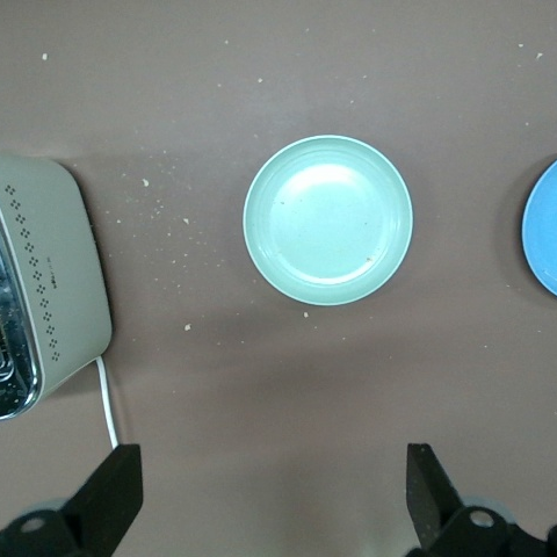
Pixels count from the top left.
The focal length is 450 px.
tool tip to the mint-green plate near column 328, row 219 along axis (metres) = 0.389
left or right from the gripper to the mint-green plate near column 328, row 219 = right
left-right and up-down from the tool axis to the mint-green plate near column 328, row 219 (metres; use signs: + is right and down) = [0.039, -0.105]
